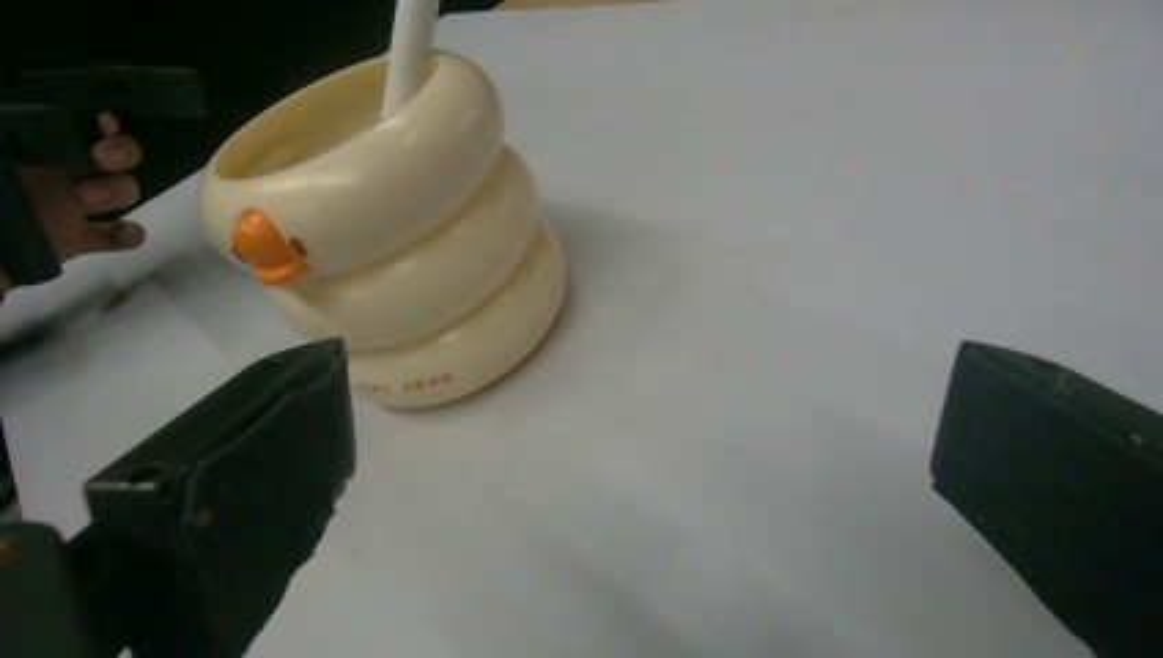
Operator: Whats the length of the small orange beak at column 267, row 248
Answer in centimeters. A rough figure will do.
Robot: 2 cm
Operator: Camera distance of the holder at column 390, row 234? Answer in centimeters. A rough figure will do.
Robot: 16 cm
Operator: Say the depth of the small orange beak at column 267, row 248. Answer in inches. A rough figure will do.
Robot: 6 in
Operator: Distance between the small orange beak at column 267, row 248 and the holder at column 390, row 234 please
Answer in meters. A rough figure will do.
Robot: 0.03 m
